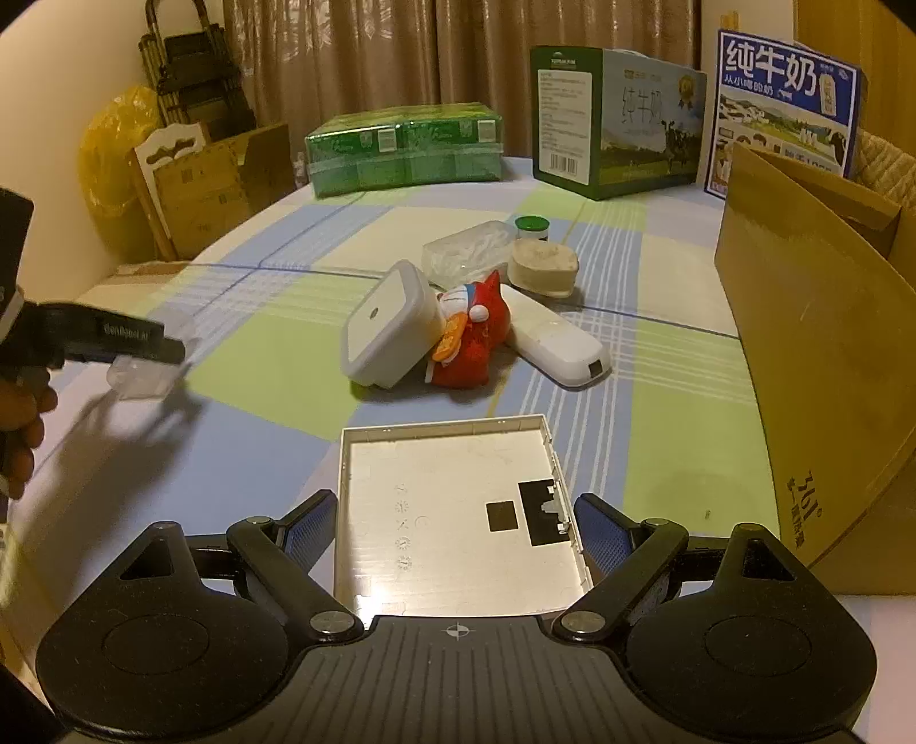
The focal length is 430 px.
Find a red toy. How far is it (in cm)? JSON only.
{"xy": [475, 311], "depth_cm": 22.4}
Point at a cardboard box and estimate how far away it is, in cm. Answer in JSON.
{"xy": [211, 189], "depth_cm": 98.5}
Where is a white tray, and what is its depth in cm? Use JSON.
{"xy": [418, 546], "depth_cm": 13.3}
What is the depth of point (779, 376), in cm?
19.0
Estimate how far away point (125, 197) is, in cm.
103.7
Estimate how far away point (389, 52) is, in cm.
118.8
